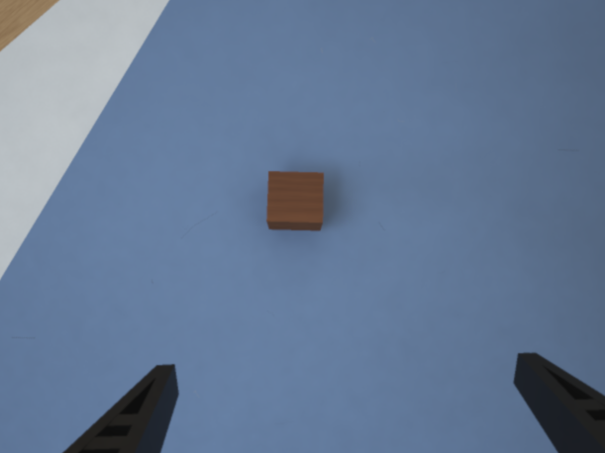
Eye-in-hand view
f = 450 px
the spot at x=385, y=37 depth from viewpoint: 25.8 cm
range to the block at pixel x=295, y=201: 21.6 cm
the spot at x=414, y=78 distance from viewpoint: 25.4 cm
the spot at x=111, y=64 z-depth: 25.4 cm
estimated depth of the spot at x=89, y=318: 22.6 cm
estimated depth of the spot at x=364, y=143: 24.6 cm
